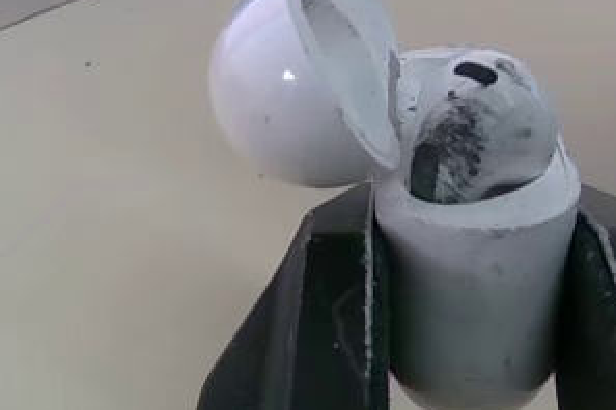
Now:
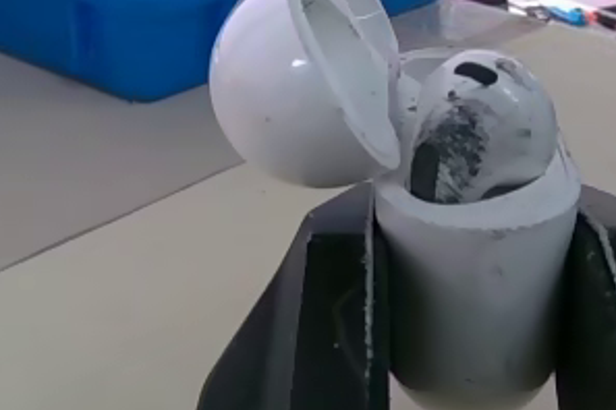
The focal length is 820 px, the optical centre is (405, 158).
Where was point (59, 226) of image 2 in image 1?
[37, 2]
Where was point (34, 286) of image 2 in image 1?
[13, 45]
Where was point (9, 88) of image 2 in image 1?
out of view
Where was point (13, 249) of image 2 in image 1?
out of view
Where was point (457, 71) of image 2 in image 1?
on the gripper
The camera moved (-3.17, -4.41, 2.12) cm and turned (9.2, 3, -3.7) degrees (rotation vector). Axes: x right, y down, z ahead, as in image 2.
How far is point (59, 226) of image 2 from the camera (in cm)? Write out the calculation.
Same point in image 1: (37, 2)
Lens distortion: small
With the camera's turn undone = (37, 2) rotated by (-9.2, -3, 3.7) degrees = (-1, 108)
Disparity in y = 108 - 226 = -118 px
Pixels from centre = 108 - 158 = -50 px
Depth = (focal length * move down - pixels from centre * move ahead) / disparity = (820 * (-4.41) - (-50) * 2.12) / (-118) = (-3616.2 - (-106)) / (-118) = -3510.2 / (-118) = 29.7 cm
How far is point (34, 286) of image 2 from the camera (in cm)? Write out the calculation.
Same point in image 1: (13, 45)
Lens distortion: small
With the camera's turn undone = (13, 45) rotated by (-9.2, -3, 3.7) degrees = (-32, 149)
Disparity in y = 149 - 286 = -137 px
Pixels from centre = 149 - 158 = -9 px
Depth = (focal length * move down - pixels from centre * move ahead) / disparity = (820 * (-4.41) - (-9) * 2.12) / (-137) = (-3616.2 - (-19.08)) / (-137) = -3597.12 / (-137) = 26.3 cm
